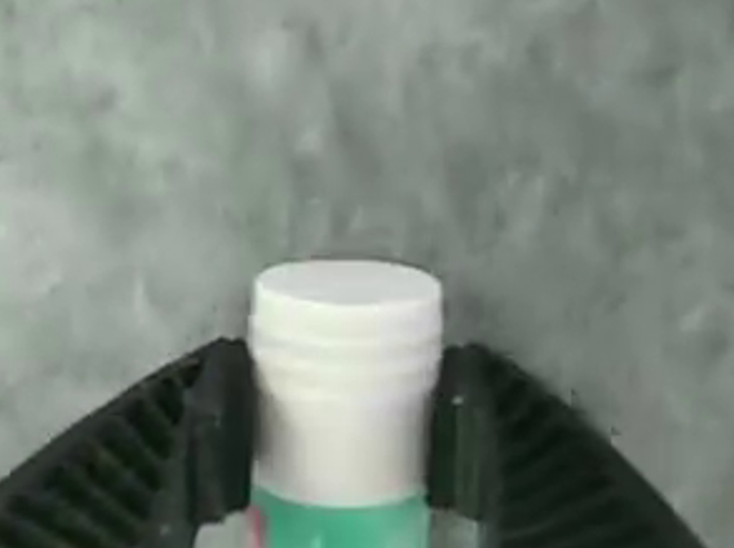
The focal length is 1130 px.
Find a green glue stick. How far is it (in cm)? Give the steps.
Position in the image: (344, 334)
Endpoints: (248, 527), (426, 529)
Size in pixels = √((426 - 248)² + (529 - 527)²) = 178 px
True size ≈ 1.9 cm
Depth = focal length · true size / size in pixels = 1130 · 1.9 / 178 = 12.1 cm
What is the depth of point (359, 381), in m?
0.114
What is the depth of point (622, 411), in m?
0.132
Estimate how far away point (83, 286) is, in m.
0.126
